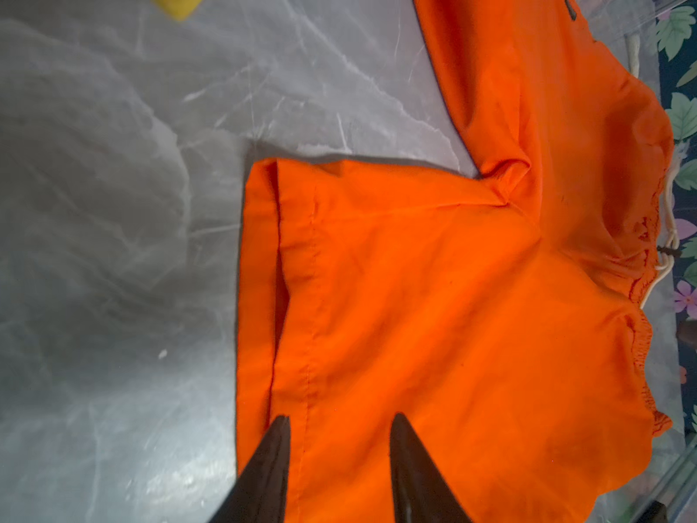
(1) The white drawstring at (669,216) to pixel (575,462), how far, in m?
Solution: ~0.323 m.
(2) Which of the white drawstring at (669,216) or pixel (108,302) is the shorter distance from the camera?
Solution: Pixel (108,302).
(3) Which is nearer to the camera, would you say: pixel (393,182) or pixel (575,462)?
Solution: Pixel (393,182).
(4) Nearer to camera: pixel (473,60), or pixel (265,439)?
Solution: Pixel (265,439).
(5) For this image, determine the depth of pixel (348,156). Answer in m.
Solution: ~0.190 m.
